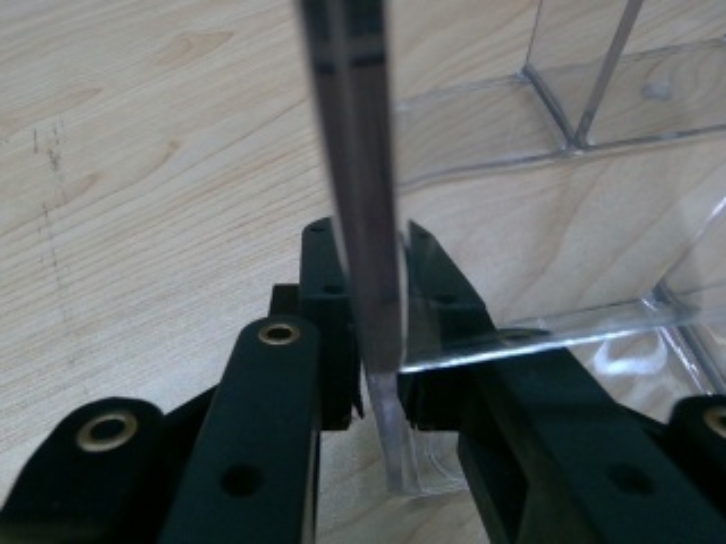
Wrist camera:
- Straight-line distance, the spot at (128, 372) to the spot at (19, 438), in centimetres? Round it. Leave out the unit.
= 3
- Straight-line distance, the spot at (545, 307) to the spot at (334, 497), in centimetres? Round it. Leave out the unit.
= 7
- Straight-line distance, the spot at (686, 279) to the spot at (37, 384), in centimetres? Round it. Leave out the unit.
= 18
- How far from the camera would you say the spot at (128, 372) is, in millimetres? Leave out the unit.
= 136
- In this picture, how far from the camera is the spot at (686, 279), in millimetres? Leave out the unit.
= 132
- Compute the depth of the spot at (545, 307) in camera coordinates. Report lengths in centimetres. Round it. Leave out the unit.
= 13
